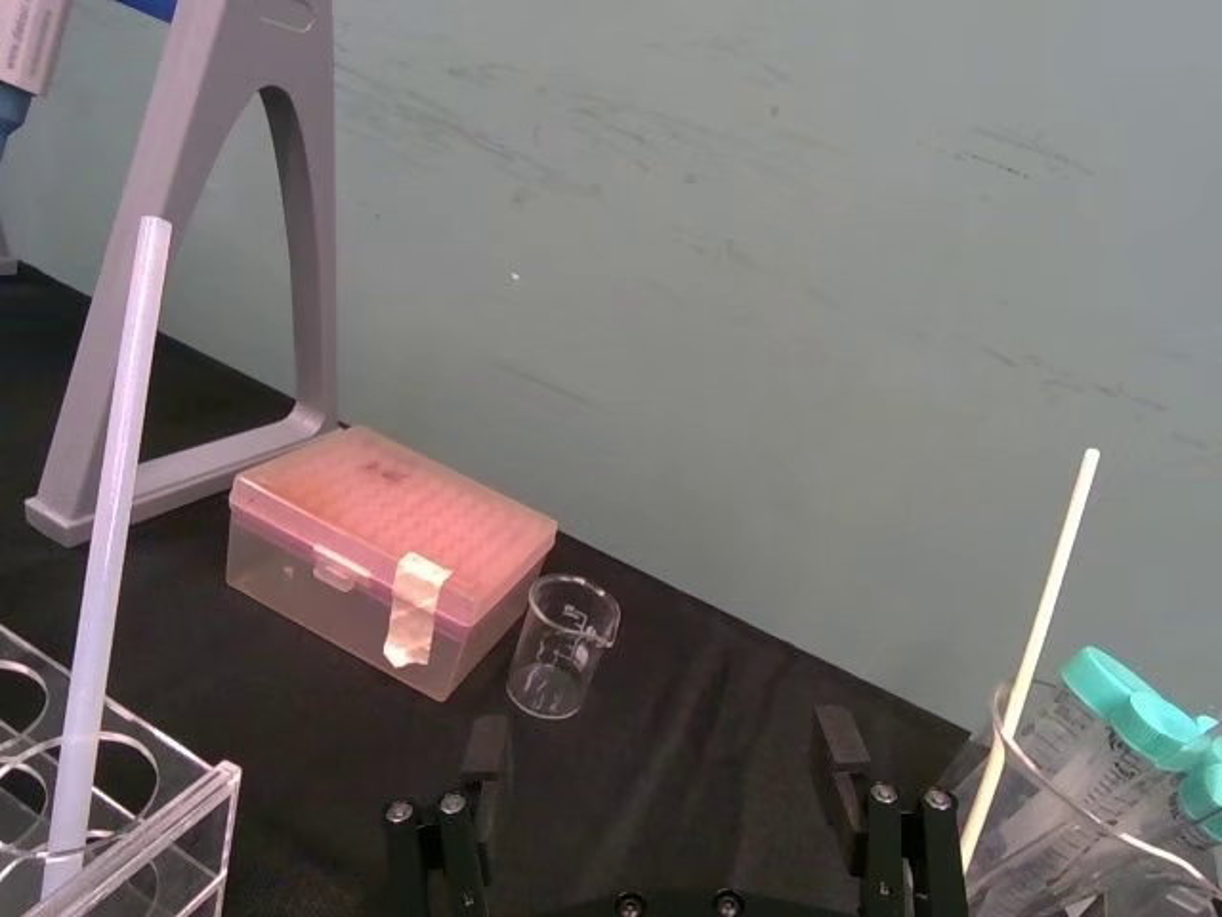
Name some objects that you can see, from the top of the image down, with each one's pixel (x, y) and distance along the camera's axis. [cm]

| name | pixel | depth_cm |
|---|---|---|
| gray pipette stand | [218, 54] | 27.6 |
| pink pipette tip box | [392, 556] | 29.0 |
| small glass beaker | [569, 623] | 33.5 |

